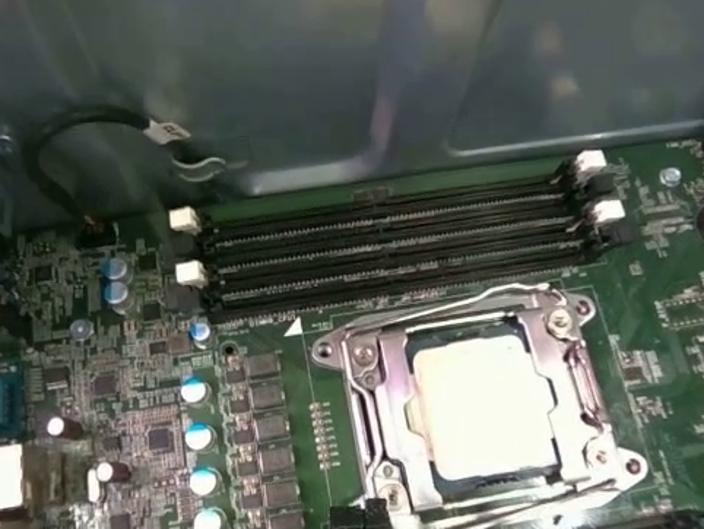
> Which sits in front relative to the camera, the surface at (168, 18) or the surface at (681, 155)?
surface at (168, 18)
> is the camera less than 10 inches away from the surface at (430, 320)
Yes.
> Need depth of the surface at (227, 455) from the camera. Answer in inches. Roughly is fine.
7
